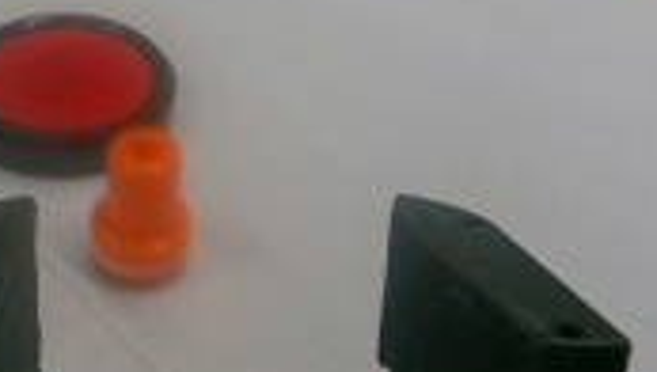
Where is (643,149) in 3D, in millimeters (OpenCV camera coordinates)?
(96, -11, 288)

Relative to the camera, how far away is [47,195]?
0.731 ft

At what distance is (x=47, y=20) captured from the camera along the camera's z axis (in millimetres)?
264

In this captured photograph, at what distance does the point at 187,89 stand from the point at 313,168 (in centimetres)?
5.3

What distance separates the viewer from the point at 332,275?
22.3 centimetres

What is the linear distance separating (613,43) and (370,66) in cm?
9.6

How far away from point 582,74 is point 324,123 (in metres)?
0.10

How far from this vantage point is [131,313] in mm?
200

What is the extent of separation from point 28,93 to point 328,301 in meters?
0.11

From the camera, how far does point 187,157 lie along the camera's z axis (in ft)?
0.81

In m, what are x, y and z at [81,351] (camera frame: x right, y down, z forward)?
(-0.058, 0.039, 0.188)

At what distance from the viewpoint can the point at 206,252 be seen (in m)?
0.22

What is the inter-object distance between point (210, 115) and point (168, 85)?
0.02 metres

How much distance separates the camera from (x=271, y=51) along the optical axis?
0.29 metres

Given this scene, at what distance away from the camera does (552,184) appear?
10.52 inches

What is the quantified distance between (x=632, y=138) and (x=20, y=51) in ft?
0.65

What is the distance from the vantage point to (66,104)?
236 mm

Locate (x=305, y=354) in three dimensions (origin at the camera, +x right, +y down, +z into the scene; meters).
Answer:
(-0.006, 0.041, 0.202)
